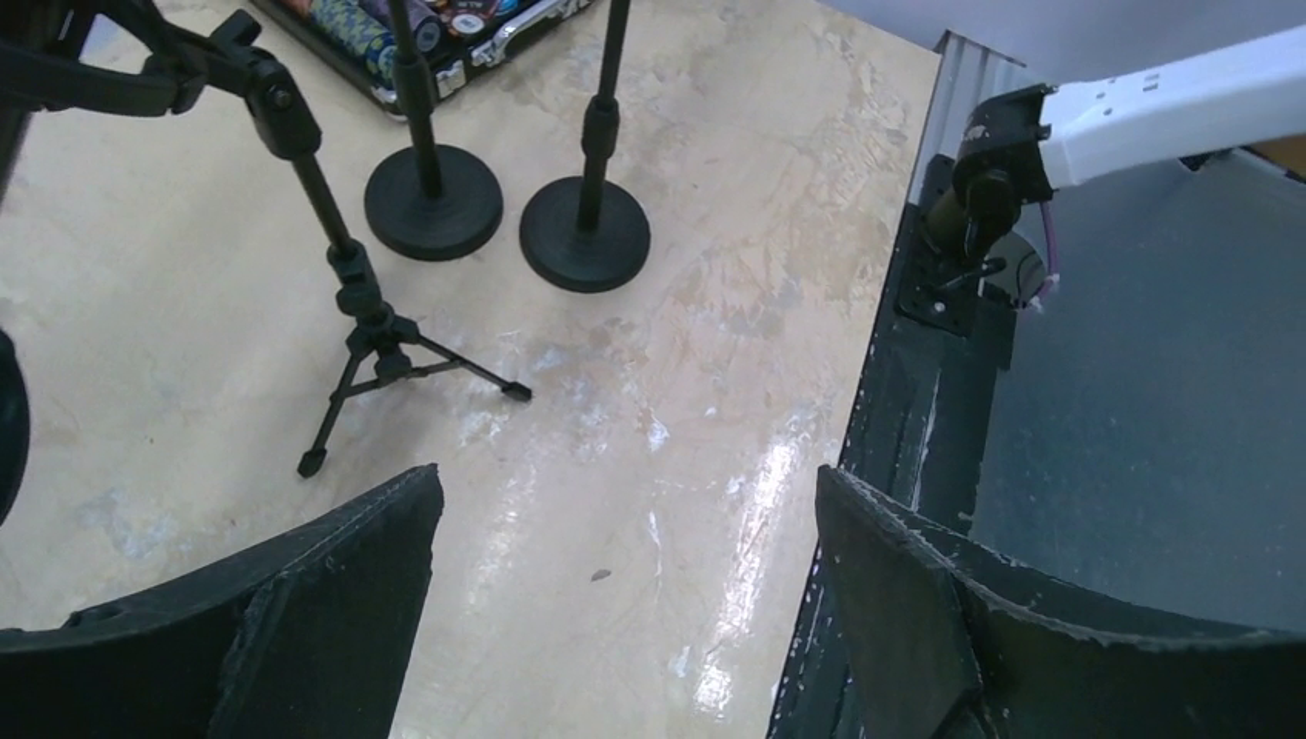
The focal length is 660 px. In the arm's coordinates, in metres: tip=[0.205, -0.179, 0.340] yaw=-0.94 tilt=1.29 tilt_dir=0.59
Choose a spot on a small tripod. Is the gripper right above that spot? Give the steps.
Small tripod: at (247, 73)
Spot straight below the gripper: (574, 623)
Offset right in the picture ≈ -0.131 m
Offset up in the picture ≈ 0.146 m
Picture right, in the arm's axes = (cos(yaw), sin(yaw)) = (cos(-0.94), sin(-0.94)) = (0.590, -0.808)
Picture up, in the arm's axes = (-sin(yaw), cos(yaw)) = (0.808, 0.590)
Move = offset right × picture right + offset up × picture up = -0.131 × (0.590, -0.808) + 0.146 × (0.808, 0.590) = (0.041, 0.192) m
Target = tip + move = (0.205, -0.179) + (0.041, 0.192) = (0.246, 0.013) m
Distance to move = √(0.041² + 0.192²) = 0.196 m
Lined up (within 0.02 m)? 0.196 ≥ 0.02, so no
